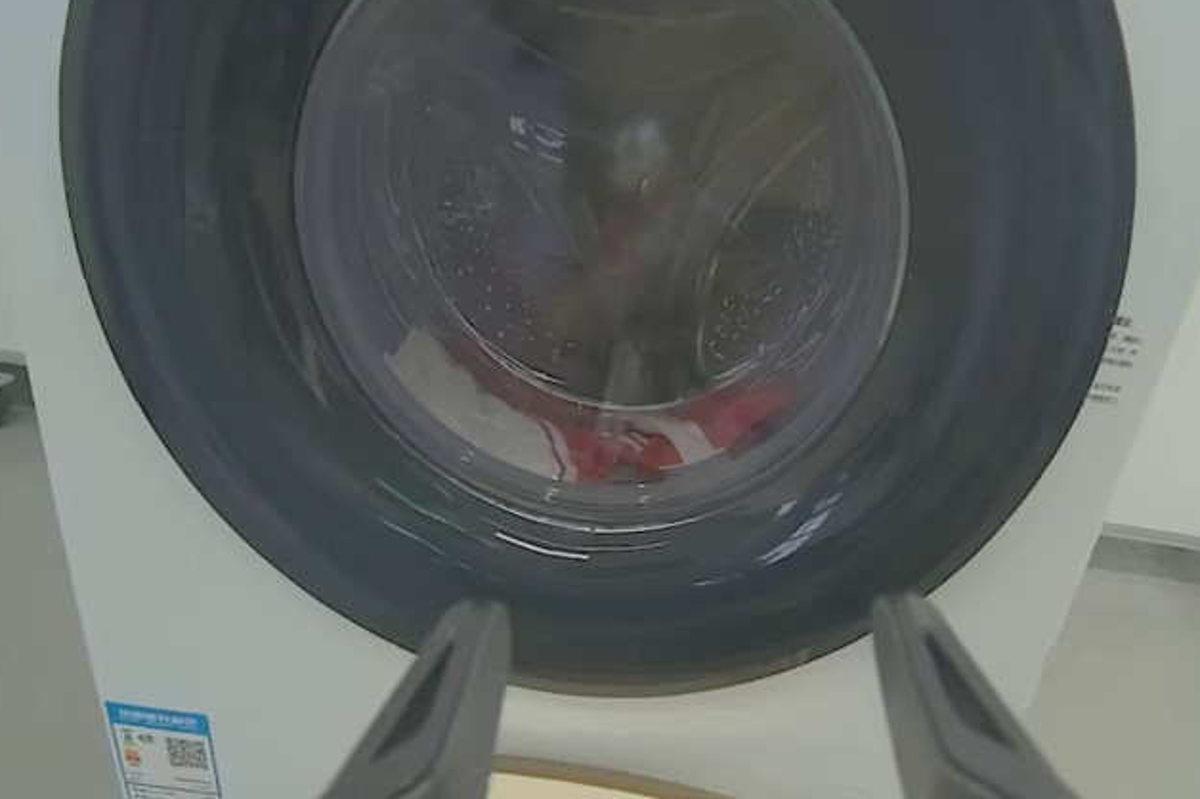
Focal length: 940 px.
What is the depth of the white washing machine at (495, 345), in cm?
46.8
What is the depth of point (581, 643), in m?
0.486
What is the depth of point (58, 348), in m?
0.462
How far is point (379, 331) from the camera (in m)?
0.489
